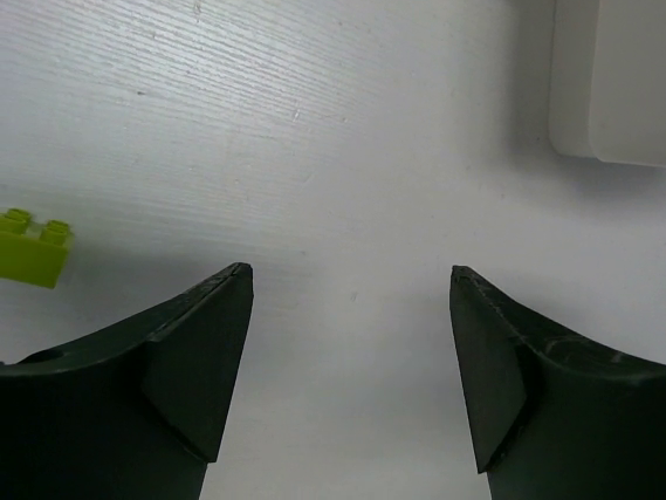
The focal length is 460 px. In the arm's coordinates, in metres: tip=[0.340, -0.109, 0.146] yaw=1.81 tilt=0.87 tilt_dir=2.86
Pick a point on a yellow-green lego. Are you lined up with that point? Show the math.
Yellow-green lego: pixel (35, 248)
Where the gripper would land, going straight down: (242, 220)
Gap right in the picture: about -0.095 m
Gap up in the picture: about -0.002 m
Picture right, in the arm's axes = (cos(yaw), sin(yaw)) = (cos(1.81), sin(1.81)) = (-0.237, 0.972)
Picture up, in the arm's axes = (-sin(yaw), cos(yaw)) = (-0.972, -0.237)
Move = gap right * picture right + gap up * picture up = -0.095 * (-0.237, 0.972) + (-0.002) * (-0.972, -0.237) = (0.024, -0.092) m
Target = tip + move = (0.340, -0.109) + (0.024, -0.092) = (0.364, -0.201) m
Distance to move = sqrt(0.024^2 + (-0.092)^2) = 0.095 m
Lined up (within 0.02 m)? 0.095 >= 0.02, so no
